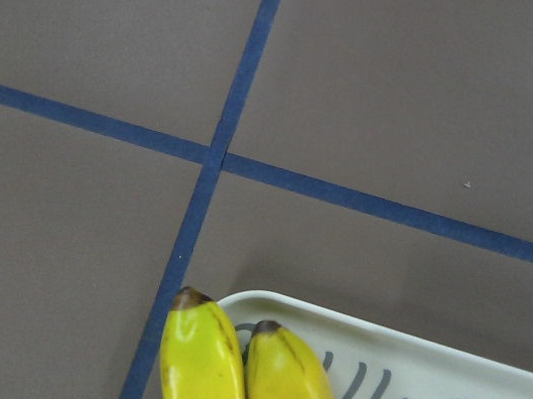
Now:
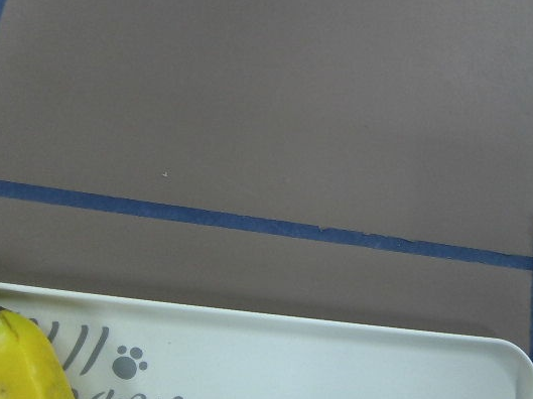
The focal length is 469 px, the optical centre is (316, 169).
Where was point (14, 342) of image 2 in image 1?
[302, 375]
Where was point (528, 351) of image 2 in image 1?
out of view
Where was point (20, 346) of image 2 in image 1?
[308, 382]
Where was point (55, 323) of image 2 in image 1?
[329, 354]
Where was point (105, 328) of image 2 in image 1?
[386, 372]
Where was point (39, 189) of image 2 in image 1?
[320, 185]
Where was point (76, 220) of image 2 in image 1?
[359, 227]
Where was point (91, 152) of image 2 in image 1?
[381, 147]
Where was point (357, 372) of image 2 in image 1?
out of view
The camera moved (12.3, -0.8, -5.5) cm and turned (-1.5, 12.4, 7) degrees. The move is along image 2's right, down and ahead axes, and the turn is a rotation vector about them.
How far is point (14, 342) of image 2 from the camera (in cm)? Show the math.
Same point in image 1: (302, 375)
Lens distortion: small
Without the rotation = (302, 375) rotated by (1.5, -12.4, -7) degrees = (224, 372)
Parallax in x = 224 - 14 = 210 px
Pixels from centre = 224 - 316 = -92 px
Depth = (focal length * move right - pixels from centre * move ahead) / parallax = (469 * 12.3 - (-92) * (-5.5)) / 210 = (5768.7 - 506) / 210 = 5262.7 / 210 = 25.1 cm
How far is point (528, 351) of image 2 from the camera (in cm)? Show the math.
Same point in image 1: out of view, so can't triangulate
Estimated depth: about 33.4 cm
